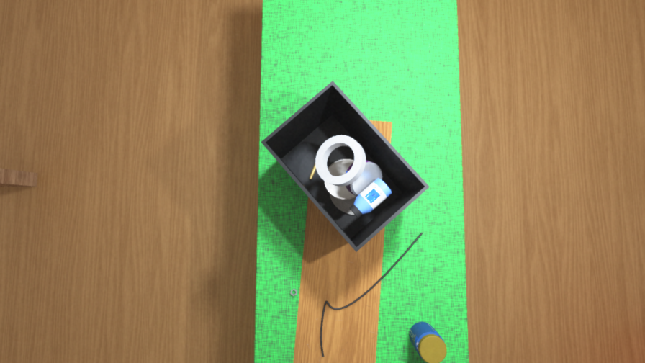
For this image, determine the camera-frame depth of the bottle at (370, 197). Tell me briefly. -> 71 cm.
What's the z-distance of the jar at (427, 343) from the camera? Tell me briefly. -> Roughly 77 cm.
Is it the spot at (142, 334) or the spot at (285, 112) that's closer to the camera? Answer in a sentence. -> Pretty sure it's the spot at (285, 112).
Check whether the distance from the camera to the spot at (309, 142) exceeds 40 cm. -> Yep
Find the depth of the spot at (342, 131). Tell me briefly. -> Approximately 91 cm.
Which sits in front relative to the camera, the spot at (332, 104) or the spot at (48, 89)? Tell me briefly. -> Looks like the spot at (332, 104).
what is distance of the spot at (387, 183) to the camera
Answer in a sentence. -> It's about 90 cm away.
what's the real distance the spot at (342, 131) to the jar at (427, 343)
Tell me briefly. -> roughly 56 cm
